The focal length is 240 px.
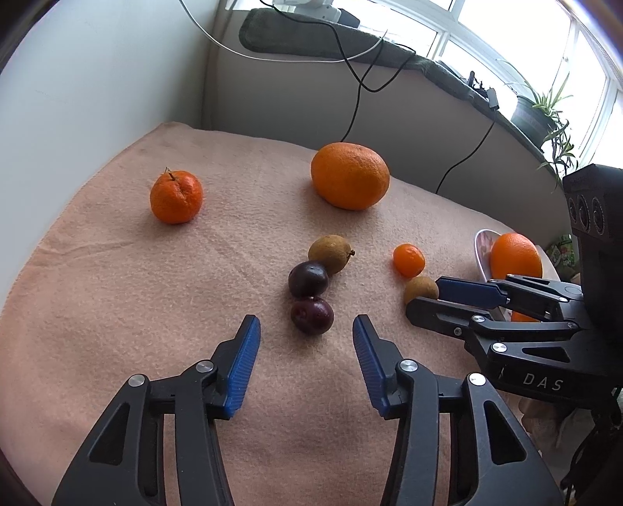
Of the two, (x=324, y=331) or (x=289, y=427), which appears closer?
(x=289, y=427)

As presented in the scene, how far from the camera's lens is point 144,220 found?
0.148 metres

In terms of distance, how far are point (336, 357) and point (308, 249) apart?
0.079 metres

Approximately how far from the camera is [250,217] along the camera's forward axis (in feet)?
0.586

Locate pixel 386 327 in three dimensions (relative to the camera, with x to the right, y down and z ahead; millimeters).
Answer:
(52, 46, 147)

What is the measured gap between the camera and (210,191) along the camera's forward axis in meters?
0.185

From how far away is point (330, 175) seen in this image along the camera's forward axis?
0.626 feet

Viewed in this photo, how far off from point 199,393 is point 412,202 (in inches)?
11.13

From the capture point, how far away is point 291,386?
109mm

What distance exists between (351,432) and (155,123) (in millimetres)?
370

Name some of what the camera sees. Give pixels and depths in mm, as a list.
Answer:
- mandarin (176,197): 140 mm

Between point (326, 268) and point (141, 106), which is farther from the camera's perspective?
point (141, 106)

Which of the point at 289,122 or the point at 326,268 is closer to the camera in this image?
the point at 326,268

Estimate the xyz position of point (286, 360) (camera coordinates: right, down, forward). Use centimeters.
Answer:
(-1.1, 5.4, 11.9)

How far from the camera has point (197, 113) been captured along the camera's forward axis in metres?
0.343

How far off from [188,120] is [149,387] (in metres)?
0.407

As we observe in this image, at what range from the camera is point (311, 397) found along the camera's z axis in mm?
107

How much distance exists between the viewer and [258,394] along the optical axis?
0.102 m
